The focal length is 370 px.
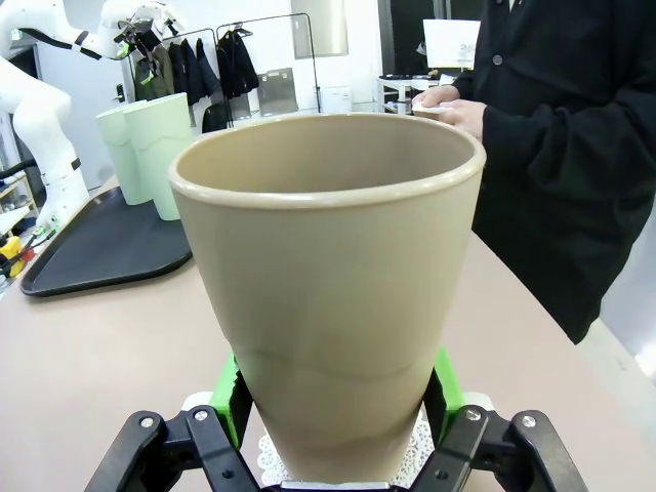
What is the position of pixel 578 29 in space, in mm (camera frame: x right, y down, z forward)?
(306, -282, 319)

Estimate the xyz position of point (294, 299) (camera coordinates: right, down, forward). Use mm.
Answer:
(-7, 8, 73)

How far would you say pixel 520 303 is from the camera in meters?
0.273

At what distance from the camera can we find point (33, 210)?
281.8 cm

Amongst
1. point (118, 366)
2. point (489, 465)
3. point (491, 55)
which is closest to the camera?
point (489, 465)

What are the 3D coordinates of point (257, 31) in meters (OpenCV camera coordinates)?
(-0.790, -2.502, 3.514)

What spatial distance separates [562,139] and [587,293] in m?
0.258

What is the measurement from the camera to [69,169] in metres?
0.762

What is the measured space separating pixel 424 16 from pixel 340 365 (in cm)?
489.2

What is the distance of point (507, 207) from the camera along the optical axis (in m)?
0.486

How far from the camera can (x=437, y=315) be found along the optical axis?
0.087 metres

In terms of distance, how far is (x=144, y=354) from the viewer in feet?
0.872

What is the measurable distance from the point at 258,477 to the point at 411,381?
0.430 feet

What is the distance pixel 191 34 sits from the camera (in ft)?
11.071

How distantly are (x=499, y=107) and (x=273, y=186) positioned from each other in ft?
1.580

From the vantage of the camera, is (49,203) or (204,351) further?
(49,203)

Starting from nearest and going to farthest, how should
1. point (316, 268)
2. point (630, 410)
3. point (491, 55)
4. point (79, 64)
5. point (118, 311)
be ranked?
point (316, 268) → point (118, 311) → point (491, 55) → point (630, 410) → point (79, 64)

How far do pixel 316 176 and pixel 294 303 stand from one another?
0.066 metres

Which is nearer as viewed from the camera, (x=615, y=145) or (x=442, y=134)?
(x=442, y=134)

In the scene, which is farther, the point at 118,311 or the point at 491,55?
the point at 491,55

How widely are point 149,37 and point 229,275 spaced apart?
2.896ft

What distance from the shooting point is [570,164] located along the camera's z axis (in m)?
0.365

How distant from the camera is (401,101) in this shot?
2.847 metres
